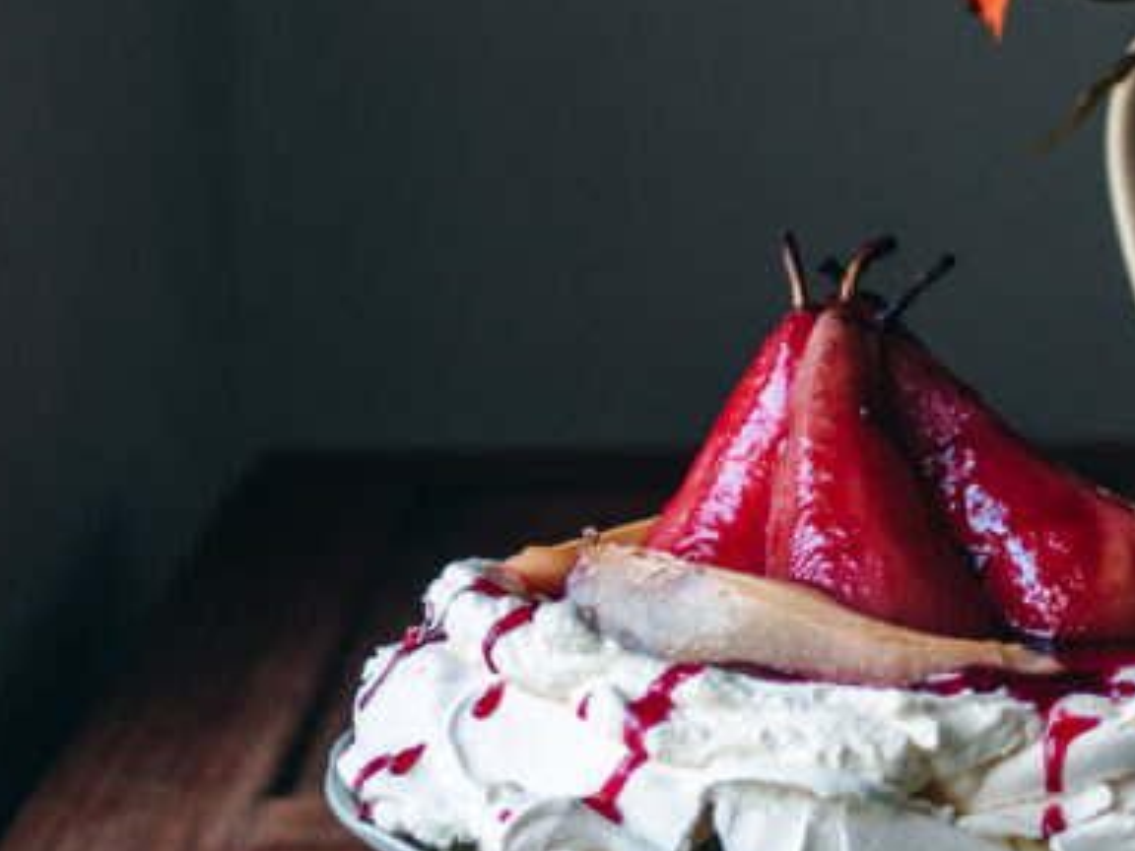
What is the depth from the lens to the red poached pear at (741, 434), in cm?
80.1
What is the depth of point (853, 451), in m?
0.776
